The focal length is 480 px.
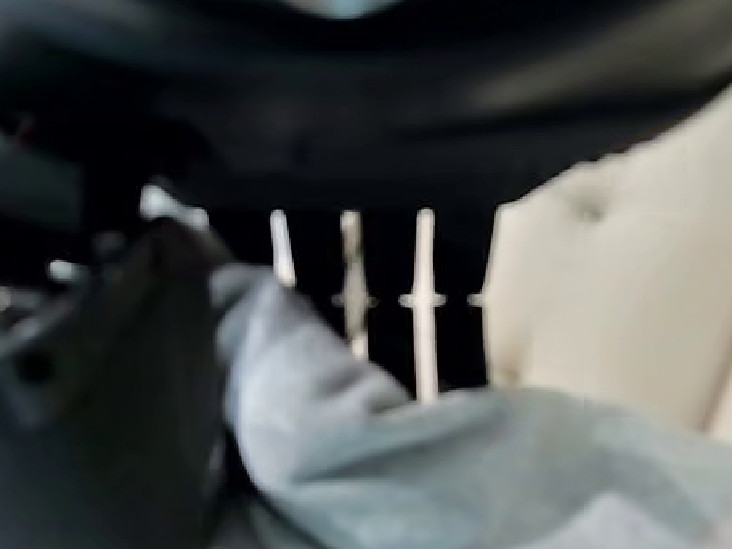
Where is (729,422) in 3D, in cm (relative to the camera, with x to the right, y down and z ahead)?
(30.0, 12.3, 38.6)

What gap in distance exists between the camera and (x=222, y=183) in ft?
0.240

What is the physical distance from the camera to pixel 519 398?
89 mm

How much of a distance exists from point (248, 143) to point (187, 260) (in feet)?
0.065

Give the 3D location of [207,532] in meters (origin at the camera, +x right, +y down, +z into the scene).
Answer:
(-0.026, 0.043, 0.078)

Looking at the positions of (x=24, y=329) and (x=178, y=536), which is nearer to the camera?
(x=24, y=329)

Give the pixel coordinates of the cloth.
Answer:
[508,548]

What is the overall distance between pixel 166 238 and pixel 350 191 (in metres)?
0.027

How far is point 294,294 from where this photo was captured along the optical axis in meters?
0.099

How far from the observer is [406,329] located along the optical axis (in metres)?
0.118

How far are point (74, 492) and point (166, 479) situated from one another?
0.040ft

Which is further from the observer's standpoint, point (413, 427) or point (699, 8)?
point (413, 427)

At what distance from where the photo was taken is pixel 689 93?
0.201 ft

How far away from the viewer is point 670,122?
6.4 cm

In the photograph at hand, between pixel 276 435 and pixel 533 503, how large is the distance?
45 millimetres

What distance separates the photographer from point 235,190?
75mm

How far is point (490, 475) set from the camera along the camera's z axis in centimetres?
8.1
